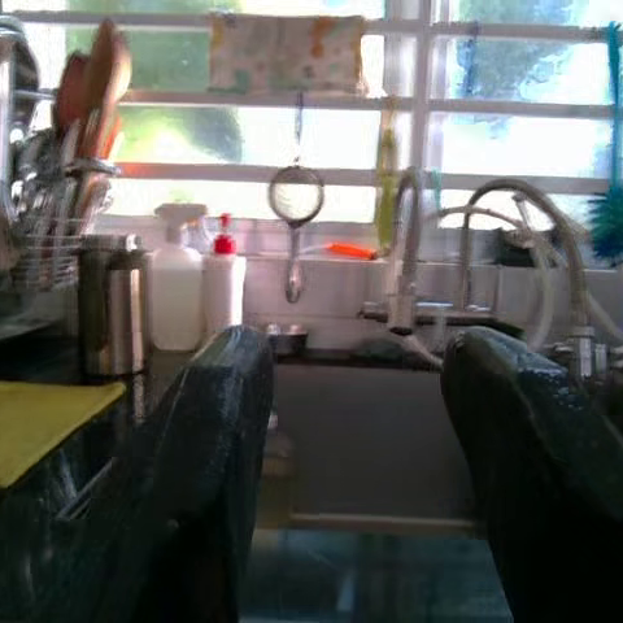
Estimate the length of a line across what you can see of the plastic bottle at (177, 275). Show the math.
Actual span ≈ 19.4 cm
Edge pixels: (176, 349), (179, 204)
Apparent span = sqrt((179 - 176)^2 + (349 - 204)^2) = 145 px
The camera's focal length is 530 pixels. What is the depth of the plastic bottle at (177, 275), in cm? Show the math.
Distance = focal length * actual span / apparent span = 530 * 19.4 / 145 = 70.9 cm
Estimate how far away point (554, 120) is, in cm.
78.0
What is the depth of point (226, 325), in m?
0.704
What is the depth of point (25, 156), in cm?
62.2
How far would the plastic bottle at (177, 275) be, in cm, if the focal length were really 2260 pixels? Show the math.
Distance = focal length * actual span / apparent span = 2260 * 19.4 / 145 = 302.4 cm
